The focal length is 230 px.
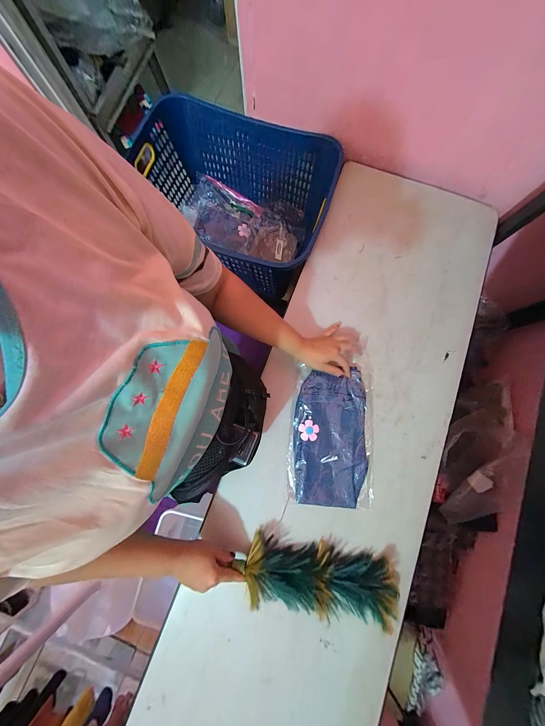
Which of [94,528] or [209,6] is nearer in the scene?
[94,528]

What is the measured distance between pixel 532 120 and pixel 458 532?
1.188 m

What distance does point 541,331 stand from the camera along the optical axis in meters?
0.772

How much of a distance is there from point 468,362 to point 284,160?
1.041 meters

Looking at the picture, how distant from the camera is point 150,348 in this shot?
0.197m

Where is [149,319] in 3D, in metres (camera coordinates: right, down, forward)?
(-0.106, -0.037, 0.198)

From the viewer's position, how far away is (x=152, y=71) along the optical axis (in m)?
1.193

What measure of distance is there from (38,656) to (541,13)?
2.492 metres

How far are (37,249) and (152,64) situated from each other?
1.838 meters

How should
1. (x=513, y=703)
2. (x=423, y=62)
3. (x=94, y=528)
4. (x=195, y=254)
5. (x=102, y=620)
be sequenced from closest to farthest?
(x=94, y=528) → (x=195, y=254) → (x=423, y=62) → (x=513, y=703) → (x=102, y=620)

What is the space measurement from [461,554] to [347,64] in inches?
55.42

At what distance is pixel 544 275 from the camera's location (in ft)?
2.244

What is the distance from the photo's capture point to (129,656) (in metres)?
0.995

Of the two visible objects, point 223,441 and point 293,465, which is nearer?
point 223,441

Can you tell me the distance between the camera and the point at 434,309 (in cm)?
58.4

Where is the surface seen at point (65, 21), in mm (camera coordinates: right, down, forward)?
(-751, -1242, 838)

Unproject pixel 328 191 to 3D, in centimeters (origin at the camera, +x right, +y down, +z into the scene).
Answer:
(18.2, -55.8, 74.9)

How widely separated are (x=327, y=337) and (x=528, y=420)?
0.854 m

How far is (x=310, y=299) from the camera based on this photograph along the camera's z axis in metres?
0.589

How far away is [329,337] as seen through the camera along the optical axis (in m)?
0.524

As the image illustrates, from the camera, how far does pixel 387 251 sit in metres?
0.602

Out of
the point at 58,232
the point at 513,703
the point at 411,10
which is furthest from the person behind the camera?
the point at 513,703

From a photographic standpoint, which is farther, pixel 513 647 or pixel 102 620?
pixel 102 620
